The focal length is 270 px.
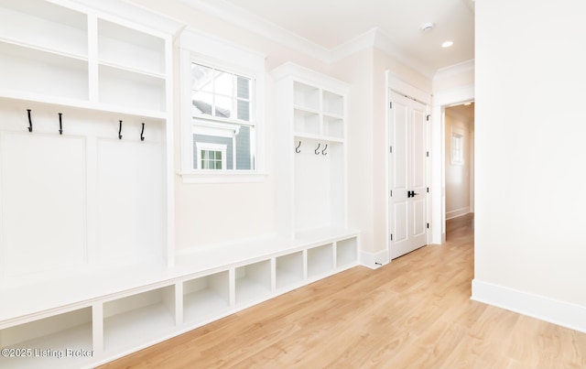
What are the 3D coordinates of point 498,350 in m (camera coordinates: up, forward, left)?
(-1.09, 1.75, -1.36)

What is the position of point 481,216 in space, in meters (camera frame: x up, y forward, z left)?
(-0.29, 2.44, -1.73)

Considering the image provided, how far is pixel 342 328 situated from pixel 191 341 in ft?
3.65

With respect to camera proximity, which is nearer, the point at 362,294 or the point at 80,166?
the point at 80,166

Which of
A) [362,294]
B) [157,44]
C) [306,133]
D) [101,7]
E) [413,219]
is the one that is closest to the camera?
[101,7]

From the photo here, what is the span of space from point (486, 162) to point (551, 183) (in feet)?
1.52

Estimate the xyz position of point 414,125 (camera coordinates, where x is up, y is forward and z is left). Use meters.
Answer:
(0.89, 4.02, -1.84)

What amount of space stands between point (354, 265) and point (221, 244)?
1724mm

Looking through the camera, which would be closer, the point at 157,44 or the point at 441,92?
the point at 157,44

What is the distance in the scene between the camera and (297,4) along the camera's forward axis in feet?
8.75

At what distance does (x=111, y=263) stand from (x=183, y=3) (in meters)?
2.38

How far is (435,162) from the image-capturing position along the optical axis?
4391 mm

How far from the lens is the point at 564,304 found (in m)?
2.03

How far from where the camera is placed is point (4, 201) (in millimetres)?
1755

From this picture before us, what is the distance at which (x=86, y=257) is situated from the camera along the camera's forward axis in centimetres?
202

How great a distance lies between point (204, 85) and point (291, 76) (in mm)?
921

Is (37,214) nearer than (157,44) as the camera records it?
Yes

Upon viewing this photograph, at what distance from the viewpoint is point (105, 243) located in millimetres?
2102

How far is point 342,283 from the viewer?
288 cm

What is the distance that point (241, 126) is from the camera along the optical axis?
2.91m

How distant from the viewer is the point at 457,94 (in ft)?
13.5

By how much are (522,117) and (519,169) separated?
433 millimetres

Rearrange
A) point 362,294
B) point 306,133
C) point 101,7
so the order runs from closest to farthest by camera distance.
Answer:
point 101,7, point 362,294, point 306,133
